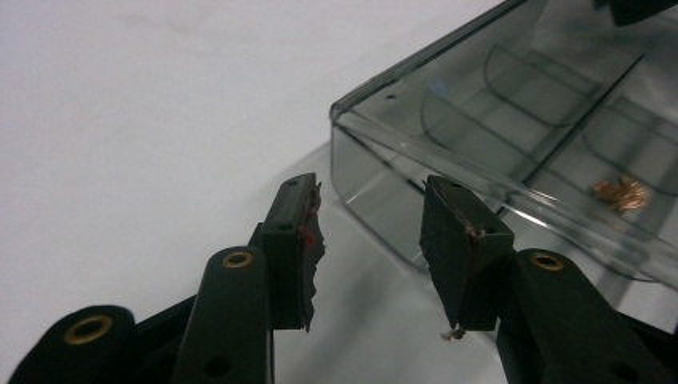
**How far does pixel (354, 357) sit from pixel (34, 148)?
(a) 0.177 m
(b) 0.113 m**
(a) 0.177 m

**What's the depth to pixel (29, 82)?
(a) 0.339 m
(b) 0.191 m**
(b) 0.191 m

**For the log: distance between pixel (618, 306) and pixel (29, 82)?
(a) 0.142 m
(b) 0.304 m**
(b) 0.304 m

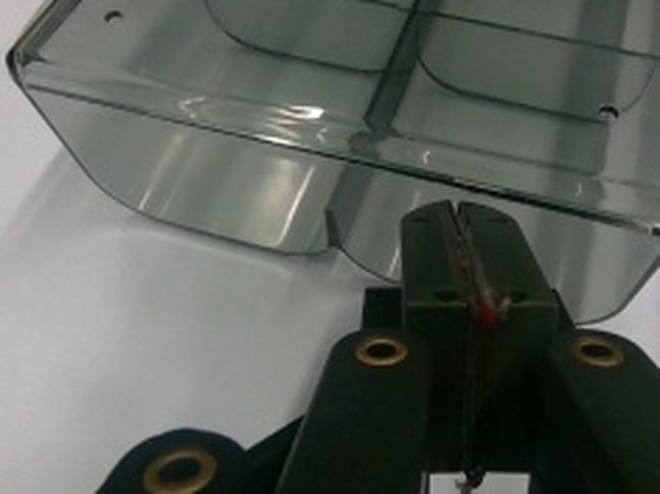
**How far does pixel (268, 279) sit from pixel (18, 324)?
(a) 0.013 m
(b) 0.028 m
(c) 0.056 m**
(c) 0.056 m

**What's the depth to pixel (268, 279)?
(a) 0.144 m
(b) 0.033 m
(c) 0.069 m**
(a) 0.144 m

**For the log: distance between pixel (462, 110) and pixel (462, 195)?
(a) 0.076 m
(b) 0.203 m
(c) 0.124 m**
(a) 0.076 m

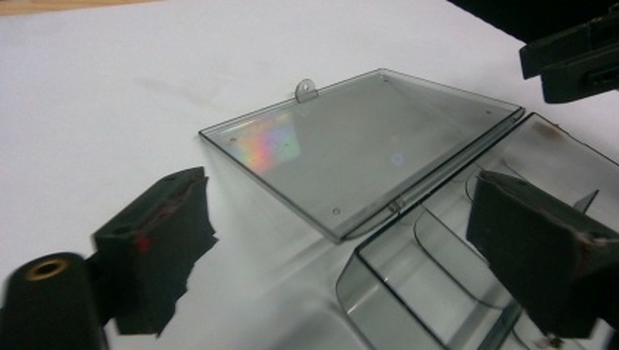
**How far does pixel (250, 152) sit from pixel (422, 142)?
(a) 0.229 m
(b) 0.130 m
(c) 0.074 m**
(b) 0.130 m

**What's the depth to pixel (520, 142)?
(a) 0.267 m
(b) 0.571 m
(c) 0.391 m
(d) 0.183 m**
(a) 0.267 m

**For the log: distance between pixel (453, 213) and pixel (520, 142)?
(a) 0.076 m
(b) 0.125 m**
(b) 0.125 m

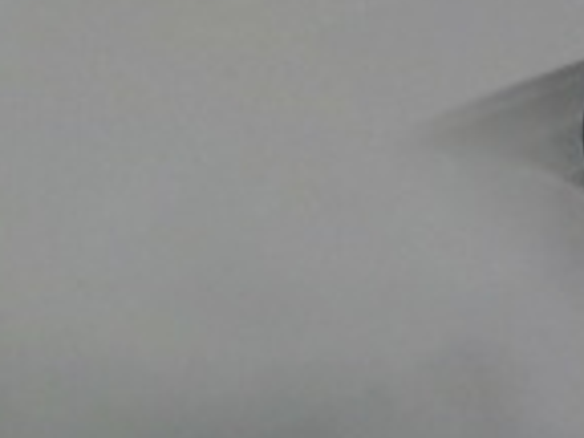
**How far does pixel (354, 310) sit from pixel (249, 310), in m?**
0.019 m

**What's the depth to pixel (249, 310)?
(a) 0.110 m
(b) 0.158 m**
(b) 0.158 m

**For the log: distance between pixel (492, 237) and pixel (537, 229), in m?**
0.011 m

